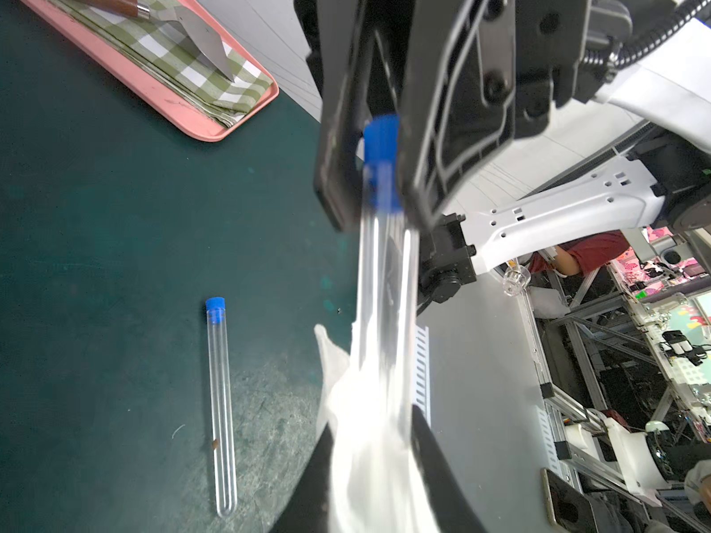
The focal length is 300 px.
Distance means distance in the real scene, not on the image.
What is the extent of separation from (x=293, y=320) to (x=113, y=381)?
0.513ft

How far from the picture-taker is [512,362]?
0.64 m

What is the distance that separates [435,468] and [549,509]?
0.61 m

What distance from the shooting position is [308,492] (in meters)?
0.07

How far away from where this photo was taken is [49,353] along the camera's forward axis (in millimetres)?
217

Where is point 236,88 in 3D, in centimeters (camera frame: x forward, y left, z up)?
(43.1, 16.7, 23.8)

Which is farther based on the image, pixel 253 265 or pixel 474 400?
pixel 474 400

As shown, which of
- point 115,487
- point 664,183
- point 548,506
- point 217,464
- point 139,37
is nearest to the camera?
point 115,487

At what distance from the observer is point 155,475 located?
223 mm

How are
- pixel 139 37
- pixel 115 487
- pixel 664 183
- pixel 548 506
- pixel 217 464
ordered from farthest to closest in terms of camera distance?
pixel 548 506 → pixel 139 37 → pixel 664 183 → pixel 217 464 → pixel 115 487

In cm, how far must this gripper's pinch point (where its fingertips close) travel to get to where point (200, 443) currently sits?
21.2

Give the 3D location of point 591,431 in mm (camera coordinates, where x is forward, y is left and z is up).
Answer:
(717, -589, -385)

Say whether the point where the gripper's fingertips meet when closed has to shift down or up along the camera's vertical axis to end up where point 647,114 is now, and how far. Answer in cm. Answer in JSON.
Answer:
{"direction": "up", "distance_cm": 15.4}

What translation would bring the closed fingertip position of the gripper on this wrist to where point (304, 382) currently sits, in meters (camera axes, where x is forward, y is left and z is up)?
(0.225, 0.058, -0.065)

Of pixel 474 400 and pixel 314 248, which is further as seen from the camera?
pixel 474 400

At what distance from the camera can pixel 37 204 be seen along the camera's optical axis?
0.25m

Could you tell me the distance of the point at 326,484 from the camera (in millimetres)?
67

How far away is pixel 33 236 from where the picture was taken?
0.24m

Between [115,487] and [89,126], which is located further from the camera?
[89,126]

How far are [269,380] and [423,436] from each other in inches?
9.82

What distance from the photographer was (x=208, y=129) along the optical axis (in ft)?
1.23

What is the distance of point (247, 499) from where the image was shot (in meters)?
0.25

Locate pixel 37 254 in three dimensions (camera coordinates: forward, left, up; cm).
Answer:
(23.5, 23.1, 0.9)

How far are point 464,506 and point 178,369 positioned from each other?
0.854 ft

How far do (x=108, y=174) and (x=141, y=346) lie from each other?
0.510 ft

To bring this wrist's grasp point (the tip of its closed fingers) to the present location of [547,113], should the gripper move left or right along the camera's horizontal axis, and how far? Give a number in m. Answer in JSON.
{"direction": "right", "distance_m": 0.066}

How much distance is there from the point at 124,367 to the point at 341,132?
0.843 ft
